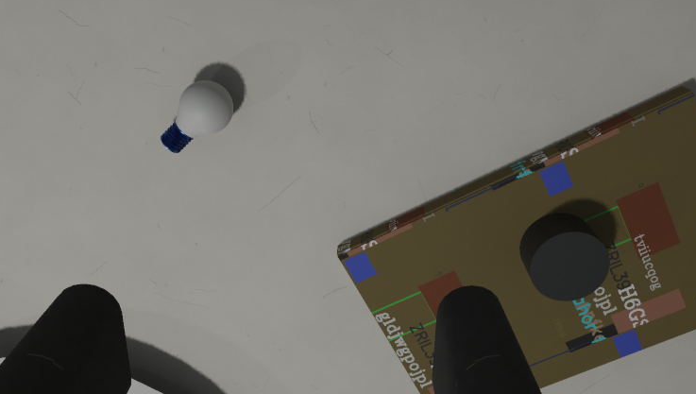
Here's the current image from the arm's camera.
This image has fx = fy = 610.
Q1. what is distance of the cylinder @ <564, 257> to the camera
A. 29 centimetres B. 49 centimetres
A1. A. 29 centimetres

Q2. For the bulb @ <198, 114> and the surface at <257, 377>, whose distance to the camera is larger?
A. the bulb @ <198, 114> B. the surface at <257, 377>
A2. B. the surface at <257, 377>

Q3. How far is the book @ <621, 196> from where the picture was taken?
A. 30 centimetres B. 6 centimetres C. 10 centimetres D. 17 centimetres
A3. A. 30 centimetres

Q4. The surface at <261, 139> is how far from the camera?
A. 9 centimetres B. 31 centimetres C. 55 centimetres D. 17 centimetres
A4. B. 31 centimetres

Q5. Checking: how far is the surface at <686, 117> from my camera right now?
A. 58 centimetres B. 14 centimetres C. 28 centimetres D. 7 centimetres
A5. C. 28 centimetres

Q6. How far from the camera would you say the surface at <212, 356> is?
A. 9 centimetres B. 18 centimetres C. 5 centimetres D. 36 centimetres
A6. D. 36 centimetres

